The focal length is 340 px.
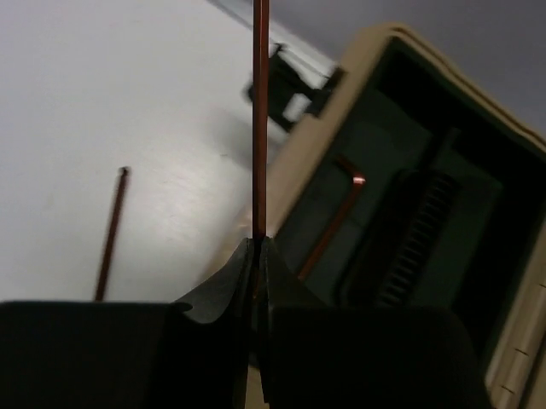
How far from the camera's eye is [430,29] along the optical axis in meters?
0.358

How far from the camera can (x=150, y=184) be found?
1.253ft

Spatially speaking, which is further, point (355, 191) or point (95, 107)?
point (95, 107)

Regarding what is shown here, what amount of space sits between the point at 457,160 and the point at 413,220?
0.119m

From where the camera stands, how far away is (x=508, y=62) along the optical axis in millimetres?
349

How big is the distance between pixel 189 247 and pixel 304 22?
32.4cm

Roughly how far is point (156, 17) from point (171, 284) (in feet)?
1.062

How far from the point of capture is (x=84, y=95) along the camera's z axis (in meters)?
0.377

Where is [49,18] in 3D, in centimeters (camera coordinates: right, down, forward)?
(-25.6, -21.9, 37.9)

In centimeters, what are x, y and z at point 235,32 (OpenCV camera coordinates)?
(-4.9, -22.8, 42.9)

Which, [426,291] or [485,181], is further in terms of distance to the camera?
[485,181]

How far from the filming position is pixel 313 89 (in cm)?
29.9

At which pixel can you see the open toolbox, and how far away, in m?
[311,136], 0.249 m

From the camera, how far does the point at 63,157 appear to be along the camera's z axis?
36.4 cm

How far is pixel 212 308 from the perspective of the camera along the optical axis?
2.94 inches

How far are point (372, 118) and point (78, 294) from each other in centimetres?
34.9

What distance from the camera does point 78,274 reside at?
0.354 metres

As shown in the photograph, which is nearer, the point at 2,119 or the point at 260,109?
the point at 260,109
